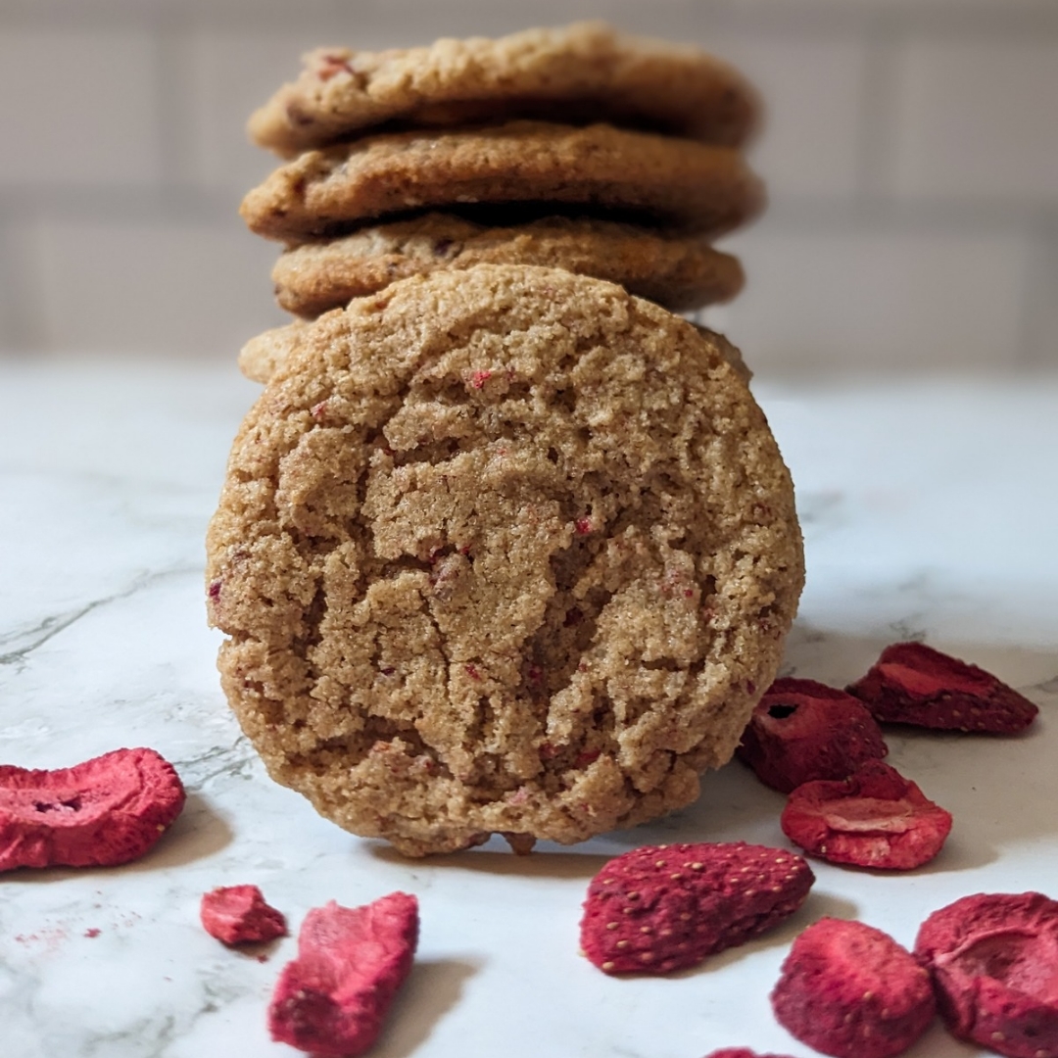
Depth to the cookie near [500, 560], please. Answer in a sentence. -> By my estimate, the cookie near [500, 560] is 9.3 inches from the camera.
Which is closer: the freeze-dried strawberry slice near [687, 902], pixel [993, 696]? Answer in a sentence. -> Measured from the camera, the closer of the freeze-dried strawberry slice near [687, 902] and pixel [993, 696] is the freeze-dried strawberry slice near [687, 902].
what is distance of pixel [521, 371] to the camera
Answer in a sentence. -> Pixel [521, 371] lies at roughly 9.2 inches from the camera.
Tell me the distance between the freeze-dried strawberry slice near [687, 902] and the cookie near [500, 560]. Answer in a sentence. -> As the crow flies, the freeze-dried strawberry slice near [687, 902] to the cookie near [500, 560] is 1.9 inches.
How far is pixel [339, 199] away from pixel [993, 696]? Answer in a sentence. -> The 3D distance between pixel [339, 199] and pixel [993, 696] comes to 4.5 inches.
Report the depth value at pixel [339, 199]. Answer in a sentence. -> In this image, the depth of pixel [339, 199] is roughly 10.1 inches.
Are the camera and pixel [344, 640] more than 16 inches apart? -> No
